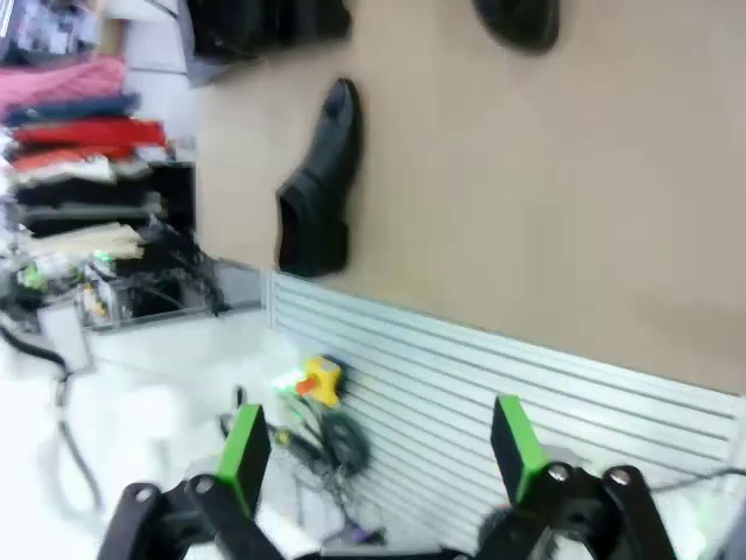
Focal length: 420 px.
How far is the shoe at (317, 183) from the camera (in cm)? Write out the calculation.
True size ≈ 25.7 cm
Endpoints: (305, 277), (331, 88)
Size in pixels = √((331 - 305)² + (277 - 88)²) = 191 px
Distance = focal length · true size / size in pixels = 420 · 25.7 / 191 = 56.5 cm
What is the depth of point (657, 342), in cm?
32.8
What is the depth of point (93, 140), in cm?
147.0
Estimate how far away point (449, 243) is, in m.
0.478
